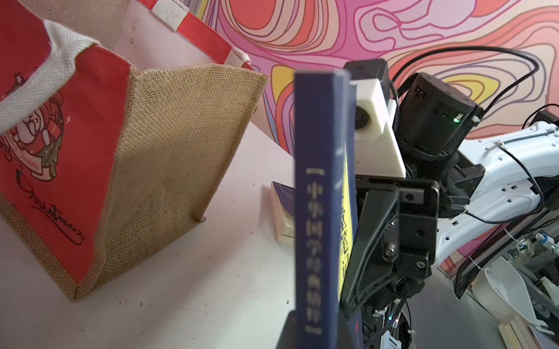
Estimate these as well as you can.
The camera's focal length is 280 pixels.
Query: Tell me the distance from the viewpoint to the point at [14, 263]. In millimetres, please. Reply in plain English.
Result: In camera coordinates, the point at [14, 263] has a depth of 314mm.
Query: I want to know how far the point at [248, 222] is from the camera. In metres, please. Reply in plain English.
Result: From where the picture was taken, the point at [248, 222] is about 0.51m away.
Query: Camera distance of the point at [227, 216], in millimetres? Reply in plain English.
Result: From where the picture was taken, the point at [227, 216] is about 498mm away.
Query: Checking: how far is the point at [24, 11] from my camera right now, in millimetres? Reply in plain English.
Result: In this image, the depth of the point at [24, 11] is roughly 219mm.
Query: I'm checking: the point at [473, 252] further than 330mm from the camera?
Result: yes
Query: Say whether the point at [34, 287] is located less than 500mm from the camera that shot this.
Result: yes
